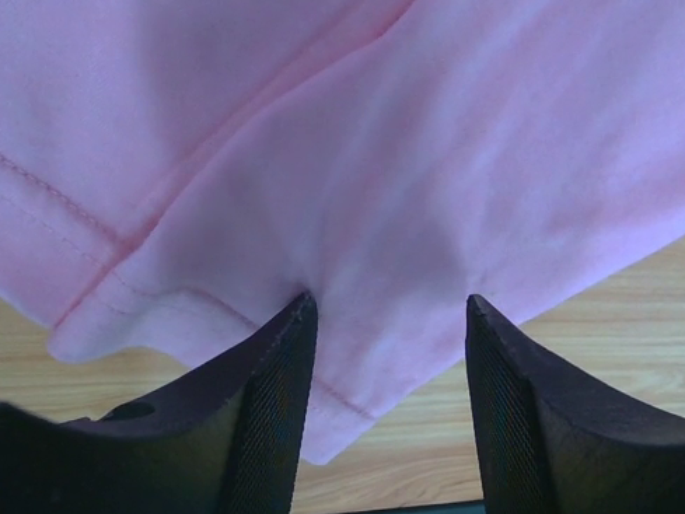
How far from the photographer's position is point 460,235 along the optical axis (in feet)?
0.460

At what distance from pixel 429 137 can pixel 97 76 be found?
70mm

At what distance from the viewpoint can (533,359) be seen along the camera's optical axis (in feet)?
0.316

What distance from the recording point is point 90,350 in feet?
0.488

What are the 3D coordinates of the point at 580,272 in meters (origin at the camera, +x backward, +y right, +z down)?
(-0.152, 0.069, 0.005)

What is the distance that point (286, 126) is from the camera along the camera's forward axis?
0.389 feet

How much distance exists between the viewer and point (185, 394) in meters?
0.085

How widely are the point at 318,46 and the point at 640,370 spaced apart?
6.48 inches

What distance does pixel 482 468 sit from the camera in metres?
0.118

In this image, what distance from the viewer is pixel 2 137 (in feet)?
0.387

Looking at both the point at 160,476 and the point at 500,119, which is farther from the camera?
the point at 500,119

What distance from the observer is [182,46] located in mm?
109

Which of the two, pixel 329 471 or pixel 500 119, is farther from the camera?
pixel 329 471

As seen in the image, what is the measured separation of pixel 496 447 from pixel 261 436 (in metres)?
0.044

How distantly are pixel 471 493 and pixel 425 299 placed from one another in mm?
132

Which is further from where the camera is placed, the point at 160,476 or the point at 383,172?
the point at 383,172

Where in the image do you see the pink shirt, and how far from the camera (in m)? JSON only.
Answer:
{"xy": [426, 77], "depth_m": 0.113}

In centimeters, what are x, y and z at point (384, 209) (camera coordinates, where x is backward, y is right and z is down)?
(-13.3, 1.0, -1.2)
